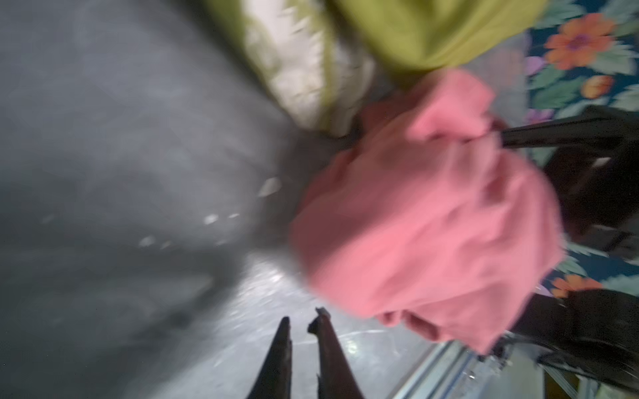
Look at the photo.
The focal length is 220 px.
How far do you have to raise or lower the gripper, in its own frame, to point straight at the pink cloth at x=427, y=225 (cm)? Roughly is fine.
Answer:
The gripper should go 3cm up.
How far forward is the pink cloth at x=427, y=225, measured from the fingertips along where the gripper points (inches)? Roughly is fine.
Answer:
1in.
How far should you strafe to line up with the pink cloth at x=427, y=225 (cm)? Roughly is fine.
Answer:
Roughly 6cm right.
